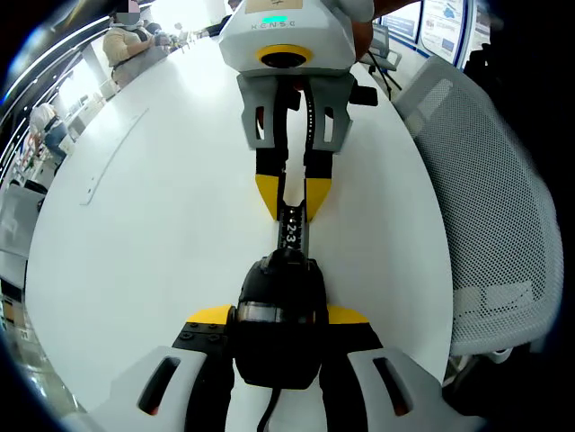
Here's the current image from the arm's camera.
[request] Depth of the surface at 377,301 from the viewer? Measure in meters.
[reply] The surface at 377,301 sits about 0.152 meters away.
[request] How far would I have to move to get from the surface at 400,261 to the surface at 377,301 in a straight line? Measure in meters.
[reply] About 0.049 meters, straight-line.
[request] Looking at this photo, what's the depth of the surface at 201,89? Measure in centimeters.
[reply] I'd estimate 34.6 centimeters.
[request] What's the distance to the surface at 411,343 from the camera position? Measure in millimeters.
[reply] It's about 129 millimeters away.
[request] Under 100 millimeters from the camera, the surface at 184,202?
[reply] no
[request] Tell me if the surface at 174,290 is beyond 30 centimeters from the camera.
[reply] no
